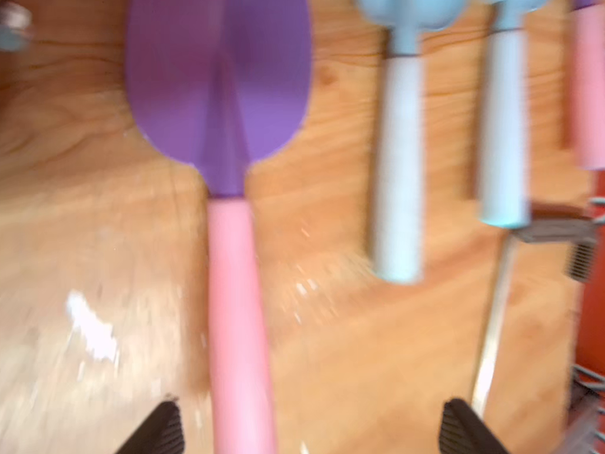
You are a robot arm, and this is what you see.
Need depth of the point at <502, 85> from the camera. Answer: 8.6 in.
Say the depth of the point at <508, 2>. Answer: 8.4 in.
The point at <107, 357> or the point at <61, 186>, which one's closer? Answer: The point at <61, 186>.
distance camera the point at <585, 373> Answer: 18.7 in.
What depth would a depth sensor at the camera report for the point at <43, 302>? Answer: 5.5 in.
